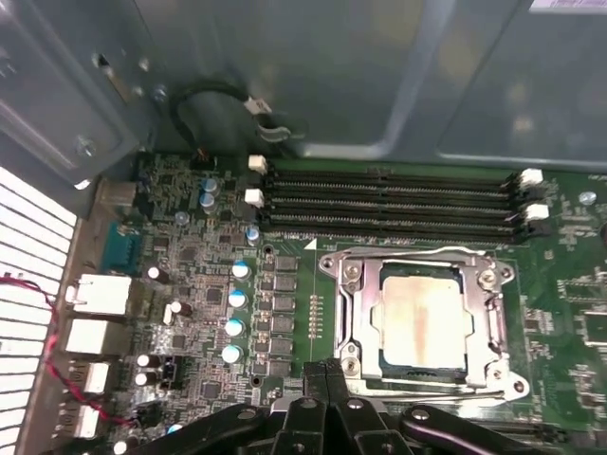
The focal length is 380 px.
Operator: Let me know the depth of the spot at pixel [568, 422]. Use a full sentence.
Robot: Relative to the camera, the spot at pixel [568, 422] sits at a depth of 17.4 centimetres.
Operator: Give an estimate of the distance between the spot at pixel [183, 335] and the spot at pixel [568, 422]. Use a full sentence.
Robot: The spot at pixel [568, 422] lies at a distance from the spot at pixel [183, 335] of about 18.8 centimetres.
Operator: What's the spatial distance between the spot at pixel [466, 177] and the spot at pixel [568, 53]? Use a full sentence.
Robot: Going straight from the spot at pixel [466, 177] to the spot at pixel [568, 53] covers 8.3 centimetres.
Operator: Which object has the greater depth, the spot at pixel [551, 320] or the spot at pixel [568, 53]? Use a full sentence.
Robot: Ranking the spot at pixel [551, 320] and the spot at pixel [568, 53] by depth, the farther comes out as the spot at pixel [551, 320].
